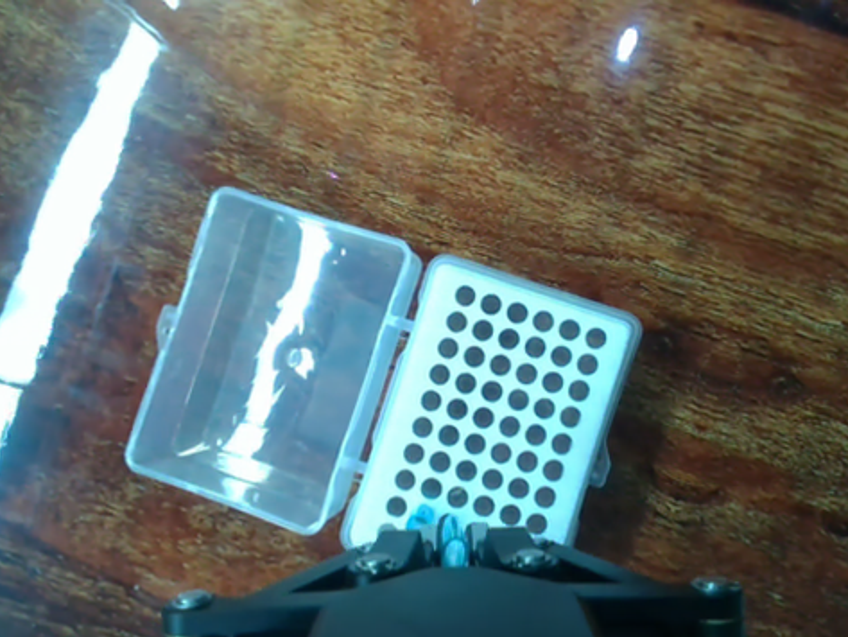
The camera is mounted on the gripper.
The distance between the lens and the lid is 36cm.
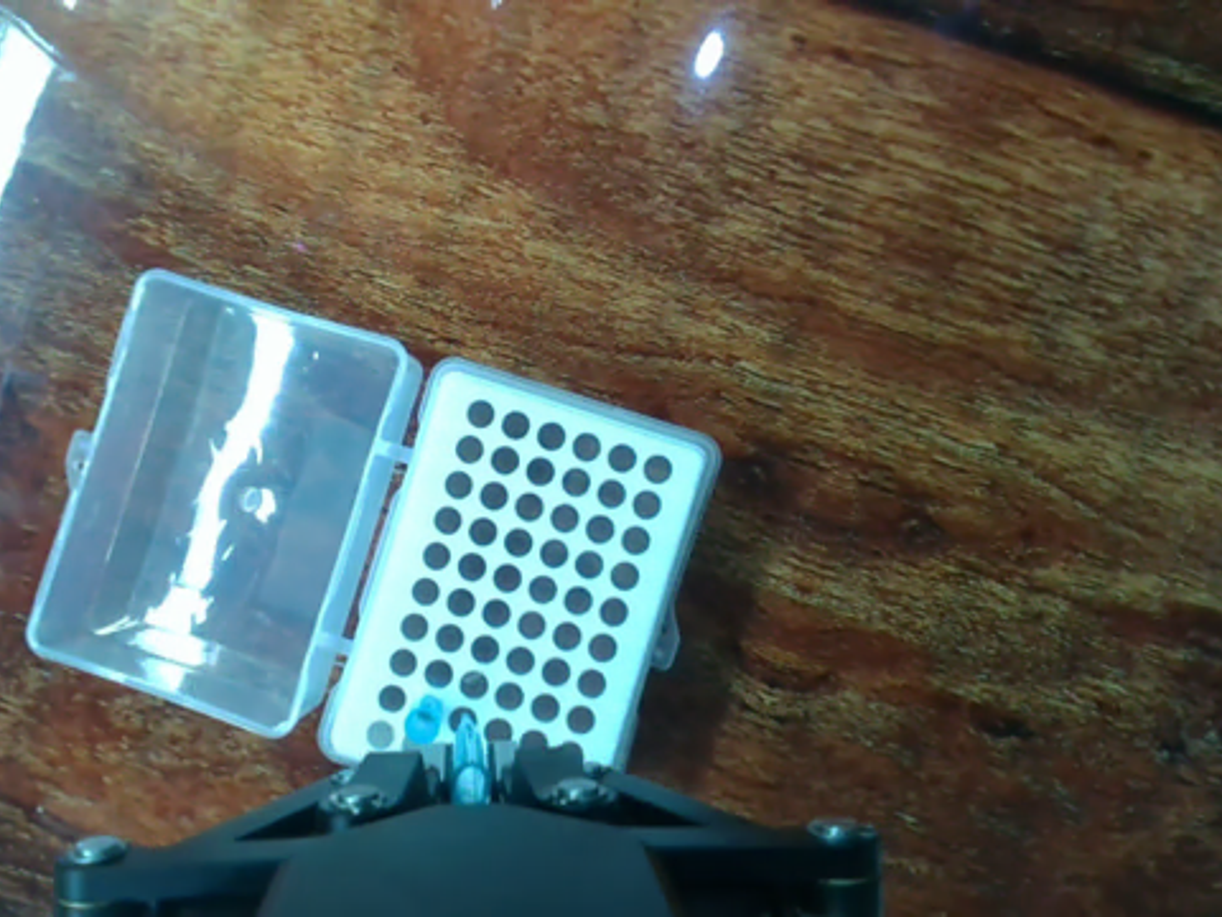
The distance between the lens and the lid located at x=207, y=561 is 38cm.
